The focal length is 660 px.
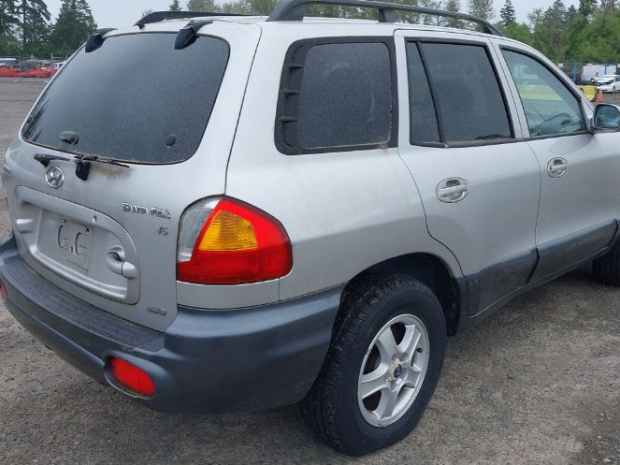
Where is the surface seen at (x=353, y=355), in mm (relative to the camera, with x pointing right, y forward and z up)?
(172, 2634, -487)

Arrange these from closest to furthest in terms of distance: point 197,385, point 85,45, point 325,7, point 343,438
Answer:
1. point 197,385
2. point 343,438
3. point 85,45
4. point 325,7

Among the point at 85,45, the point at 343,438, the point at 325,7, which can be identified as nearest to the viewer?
the point at 343,438

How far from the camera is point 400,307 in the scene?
279 cm

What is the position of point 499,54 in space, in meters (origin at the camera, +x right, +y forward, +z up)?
(1.07, 3.65, 1.00)

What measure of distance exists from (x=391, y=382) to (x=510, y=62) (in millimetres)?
1994

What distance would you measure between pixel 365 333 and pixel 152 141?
3.65 feet

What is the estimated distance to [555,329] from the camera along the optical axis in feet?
14.0

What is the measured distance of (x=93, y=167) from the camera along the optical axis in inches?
102

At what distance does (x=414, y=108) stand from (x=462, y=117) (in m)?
0.41

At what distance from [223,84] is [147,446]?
168 cm

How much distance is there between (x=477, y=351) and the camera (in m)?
3.94

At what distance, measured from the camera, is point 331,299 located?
2.51m

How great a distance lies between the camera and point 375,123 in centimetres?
283

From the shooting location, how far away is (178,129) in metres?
2.44

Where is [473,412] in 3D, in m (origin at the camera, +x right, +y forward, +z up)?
(0.81, 3.27, -0.89)

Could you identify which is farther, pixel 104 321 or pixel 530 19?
pixel 530 19

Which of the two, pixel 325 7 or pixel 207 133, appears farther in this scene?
pixel 325 7

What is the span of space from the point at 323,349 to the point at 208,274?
0.54 metres

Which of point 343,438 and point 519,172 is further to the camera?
point 519,172

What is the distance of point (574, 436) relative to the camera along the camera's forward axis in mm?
3062

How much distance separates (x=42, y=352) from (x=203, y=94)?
2.23 meters

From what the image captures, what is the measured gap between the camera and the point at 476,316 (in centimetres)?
333
